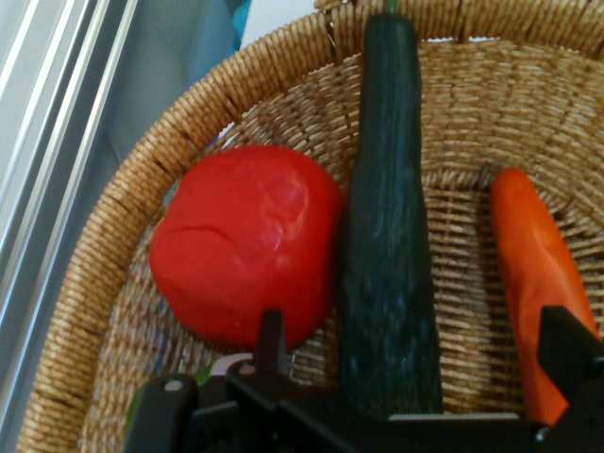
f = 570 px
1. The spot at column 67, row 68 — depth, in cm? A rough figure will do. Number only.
39
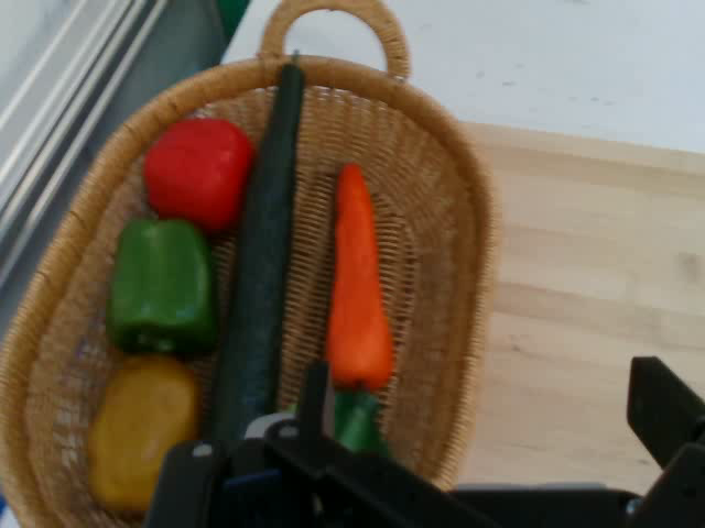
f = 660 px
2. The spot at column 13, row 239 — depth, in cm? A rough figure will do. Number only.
57
